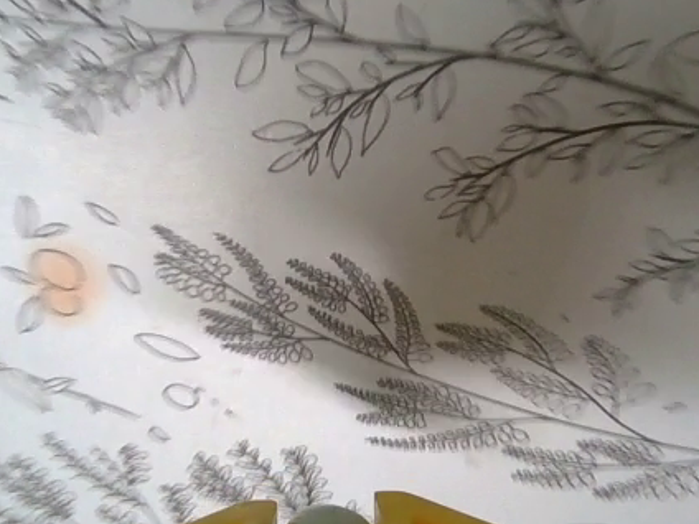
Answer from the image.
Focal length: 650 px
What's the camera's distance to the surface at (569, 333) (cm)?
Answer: ~10.7 centimetres
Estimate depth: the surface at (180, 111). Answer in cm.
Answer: ~9.3 centimetres
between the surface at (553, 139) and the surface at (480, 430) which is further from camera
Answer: The surface at (480, 430)
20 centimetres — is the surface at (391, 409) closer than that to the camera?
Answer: Yes
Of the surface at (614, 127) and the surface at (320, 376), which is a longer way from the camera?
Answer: The surface at (320, 376)
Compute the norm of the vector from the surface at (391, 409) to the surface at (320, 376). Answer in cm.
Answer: ~1.4 centimetres
